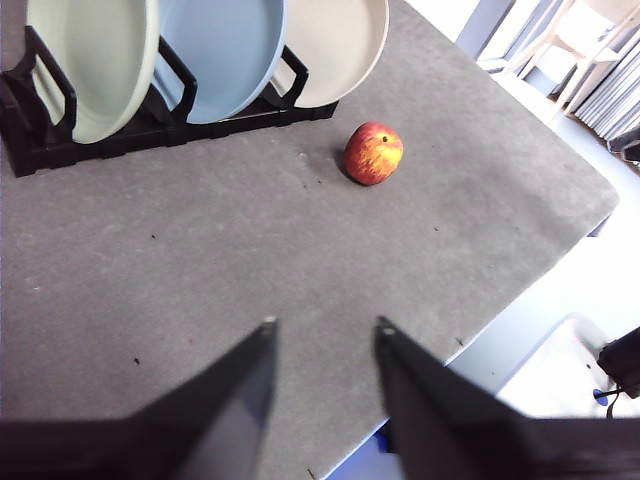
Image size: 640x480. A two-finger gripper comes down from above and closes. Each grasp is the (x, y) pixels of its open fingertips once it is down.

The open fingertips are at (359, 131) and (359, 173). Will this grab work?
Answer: No

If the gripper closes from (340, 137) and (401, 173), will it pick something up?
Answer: Yes

